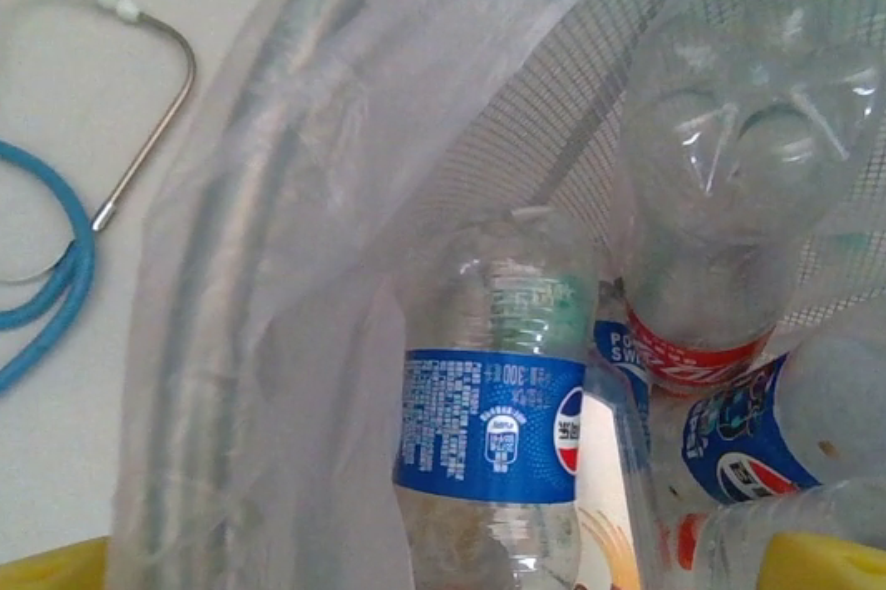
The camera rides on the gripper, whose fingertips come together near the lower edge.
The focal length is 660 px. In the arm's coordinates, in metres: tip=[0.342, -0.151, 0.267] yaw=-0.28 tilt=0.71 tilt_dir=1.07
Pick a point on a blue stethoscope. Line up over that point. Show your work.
Blue stethoscope: pixel (0, 276)
Going straight down, the gripper lands at: (363, 509)
Gap right in the image: about -0.182 m
Gap up in the image: about 0.114 m
Image right, in the arm's axes = (cos(yaw), sin(yaw)) = (cos(-0.28), sin(-0.28)) = (0.961, -0.276)
Image up, in the arm's axes = (-sin(yaw), cos(yaw)) = (0.276, 0.961)
Move = gap right * image right + gap up * image up = -0.182 * (0.961, -0.276) + 0.114 * (0.276, 0.961) = (-0.143, 0.160) m
New position = tip + move = (0.342, -0.151) + (-0.143, 0.160) = (0.199, 0.009) m
Distance to move = sqrt((-0.143)^2 + 0.160^2) = 0.215 m
Lined up before moving (within 0.02 m)? 0.215 >= 0.02, so no
